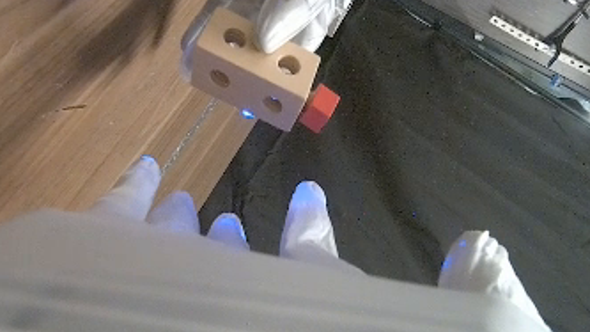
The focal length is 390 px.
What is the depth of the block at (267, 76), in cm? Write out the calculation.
Real span ≈ 6.3 cm
Endpoints: (196, 41), (307, 96)
Span in the image = √((307 - 196)² + (96 - 41)²) = 124 px
Depth = focal length × real span / span in the image = 390 × 6.3 / 124 = 19.8 cm
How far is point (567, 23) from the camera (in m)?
1.905
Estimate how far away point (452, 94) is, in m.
1.011
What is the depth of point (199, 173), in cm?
60.5
